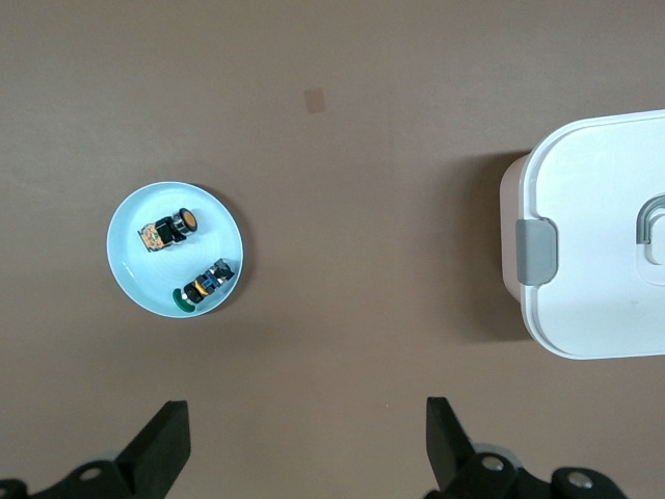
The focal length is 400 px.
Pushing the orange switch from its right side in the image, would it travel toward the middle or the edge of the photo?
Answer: the edge
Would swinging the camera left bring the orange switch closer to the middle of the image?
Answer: yes
